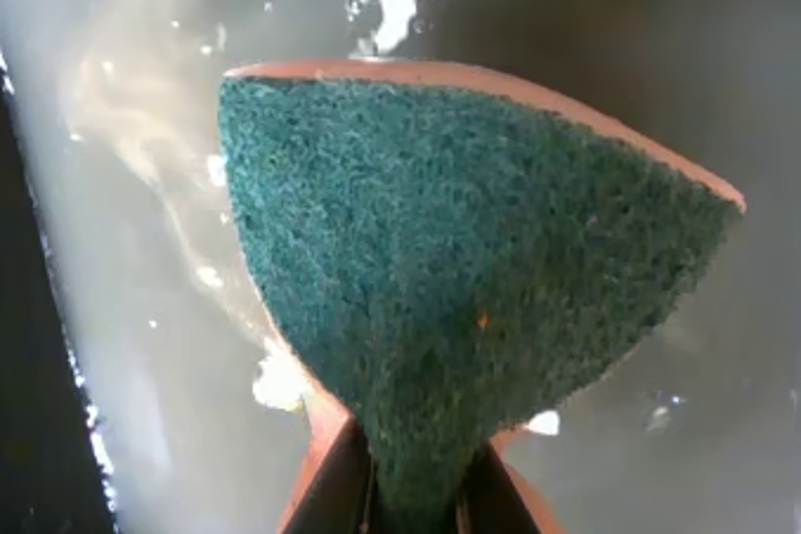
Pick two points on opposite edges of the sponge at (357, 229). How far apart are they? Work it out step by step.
Physical size ≈ 4.7 cm
Edge pixels: (221, 117), (562, 398)
Apparent size = sqrt((562 - 221)^2 + (398 - 117)^2) = 442 px
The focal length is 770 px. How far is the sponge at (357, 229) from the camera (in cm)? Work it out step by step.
Distance from the camera = focal length * physical size / apparent size = 770 * 4.7 / 442 = 8.2 cm
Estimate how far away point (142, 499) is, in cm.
19.7
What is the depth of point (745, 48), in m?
0.134
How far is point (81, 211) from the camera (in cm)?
16.9
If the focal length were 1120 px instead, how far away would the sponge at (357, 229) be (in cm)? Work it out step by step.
Distance from the camera = focal length * physical size / apparent size = 1120 * 4.7 / 442 = 11.9 cm
